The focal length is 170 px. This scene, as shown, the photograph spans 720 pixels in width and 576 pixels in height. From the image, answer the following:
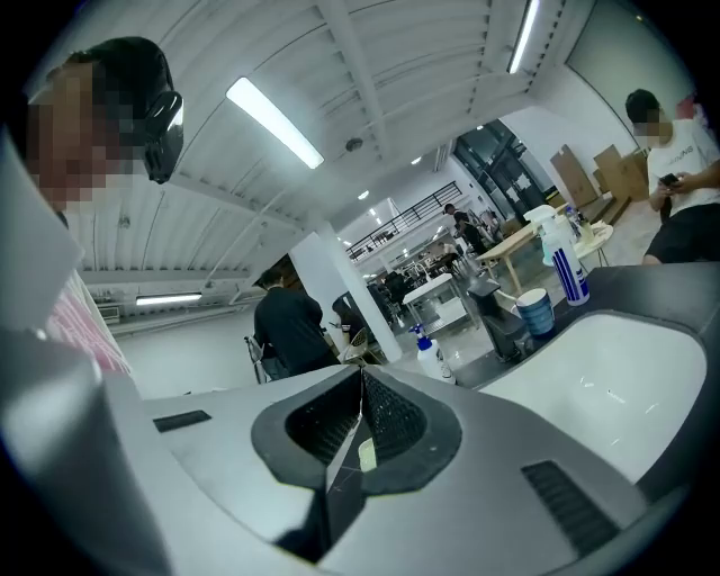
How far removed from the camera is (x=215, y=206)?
1.611 meters

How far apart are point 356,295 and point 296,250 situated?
163.1 centimetres

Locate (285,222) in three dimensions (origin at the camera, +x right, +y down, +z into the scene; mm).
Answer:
(-1223, -936, 2496)

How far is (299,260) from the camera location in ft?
10.667

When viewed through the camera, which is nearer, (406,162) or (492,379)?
(492,379)

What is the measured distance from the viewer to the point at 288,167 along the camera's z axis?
178.0 centimetres

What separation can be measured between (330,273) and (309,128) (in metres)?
2.371

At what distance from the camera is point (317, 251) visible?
130.67 inches

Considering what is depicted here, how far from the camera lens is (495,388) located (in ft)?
0.847

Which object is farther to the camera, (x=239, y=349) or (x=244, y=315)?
(x=244, y=315)

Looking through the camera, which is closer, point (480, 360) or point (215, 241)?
point (480, 360)

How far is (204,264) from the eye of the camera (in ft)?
7.622

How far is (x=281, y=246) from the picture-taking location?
9.881ft

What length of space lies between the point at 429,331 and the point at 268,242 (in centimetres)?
315.9

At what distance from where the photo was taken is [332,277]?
3.252 metres

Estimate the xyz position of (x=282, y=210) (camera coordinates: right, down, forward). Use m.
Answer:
(-1.266, -1.123, 2.471)

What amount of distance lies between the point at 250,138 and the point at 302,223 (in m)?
1.758
